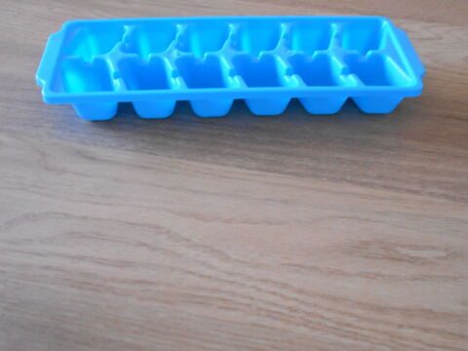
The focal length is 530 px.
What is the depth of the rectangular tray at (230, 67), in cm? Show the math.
Endpoints: (36, 72), (422, 64)
True span ≈ 28.1 cm
Apparent span = √((422 − 36)² + (72 − 64)²) = 386 px
Depth = focal length × true span / apparent span = 530 × 28.1 / 386 = 38.6 cm
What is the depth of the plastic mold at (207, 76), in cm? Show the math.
Endpoints: (36, 74), (423, 64)
True span ≈ 28.1 cm
Apparent span = √((423 − 36)² + (74 − 64)²) = 387 px
Depth = focal length × true span / apparent span = 530 × 28.1 / 387 = 38.5 cm
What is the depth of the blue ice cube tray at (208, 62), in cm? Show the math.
Endpoints: (36, 72), (423, 65)
True span ≈ 28.1 cm
Apparent span = √((423 − 36)² + (72 − 65)²) = 387 px
Depth = focal length × true span / apparent span = 530 × 28.1 / 387 = 38.5 cm
